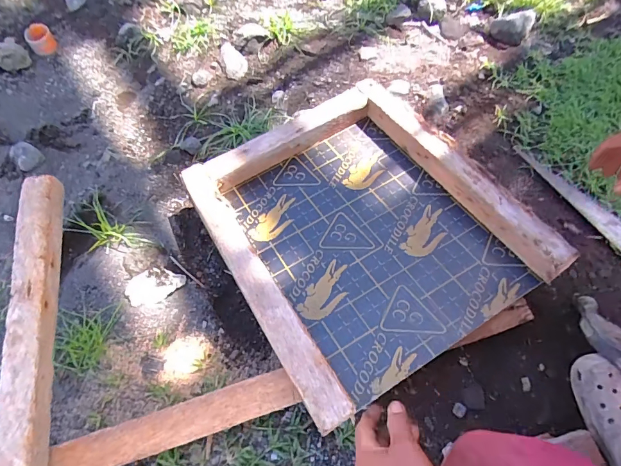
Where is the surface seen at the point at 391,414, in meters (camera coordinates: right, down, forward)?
(0.085, 0.190, 0.407)

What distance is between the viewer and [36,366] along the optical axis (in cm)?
46.4

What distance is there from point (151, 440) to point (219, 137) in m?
0.605

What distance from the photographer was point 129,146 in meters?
0.871

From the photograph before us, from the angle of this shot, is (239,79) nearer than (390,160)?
No

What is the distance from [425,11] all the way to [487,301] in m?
0.754

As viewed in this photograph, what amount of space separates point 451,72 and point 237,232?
2.119 feet

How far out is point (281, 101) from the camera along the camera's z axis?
34.88 inches

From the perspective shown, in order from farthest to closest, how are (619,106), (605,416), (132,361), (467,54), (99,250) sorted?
(467,54)
(619,106)
(99,250)
(132,361)
(605,416)

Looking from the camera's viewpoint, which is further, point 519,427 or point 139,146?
point 139,146

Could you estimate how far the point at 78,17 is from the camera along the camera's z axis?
100.0 cm

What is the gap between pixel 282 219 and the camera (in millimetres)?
695

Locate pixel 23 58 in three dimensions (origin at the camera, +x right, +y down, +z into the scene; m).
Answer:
(-0.684, -0.416, 0.911)

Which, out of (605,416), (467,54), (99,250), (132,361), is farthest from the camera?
(467,54)

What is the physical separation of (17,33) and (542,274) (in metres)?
1.304

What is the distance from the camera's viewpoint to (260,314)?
54.7cm

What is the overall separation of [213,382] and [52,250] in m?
0.305

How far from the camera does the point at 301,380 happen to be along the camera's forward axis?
49.3cm

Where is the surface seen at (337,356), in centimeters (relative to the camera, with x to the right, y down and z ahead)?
(3.7, 17.5, 54.8)

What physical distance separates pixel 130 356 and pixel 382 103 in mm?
626

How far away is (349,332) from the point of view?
1.861ft

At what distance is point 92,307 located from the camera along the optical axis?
0.643m

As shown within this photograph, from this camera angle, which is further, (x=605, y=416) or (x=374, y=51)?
(x=374, y=51)
